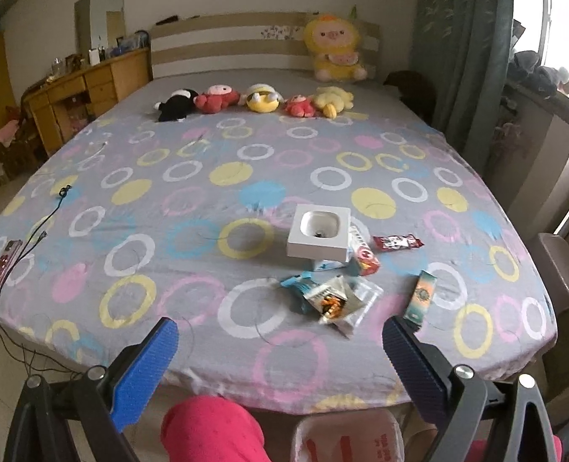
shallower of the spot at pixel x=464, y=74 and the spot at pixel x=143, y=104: spot at pixel x=464, y=74
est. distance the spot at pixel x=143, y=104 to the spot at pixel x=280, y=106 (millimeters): 819
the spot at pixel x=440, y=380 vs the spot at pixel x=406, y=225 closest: spot at pixel x=440, y=380
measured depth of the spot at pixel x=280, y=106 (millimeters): 1020
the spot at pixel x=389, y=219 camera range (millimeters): 533
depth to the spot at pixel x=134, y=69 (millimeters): 1464
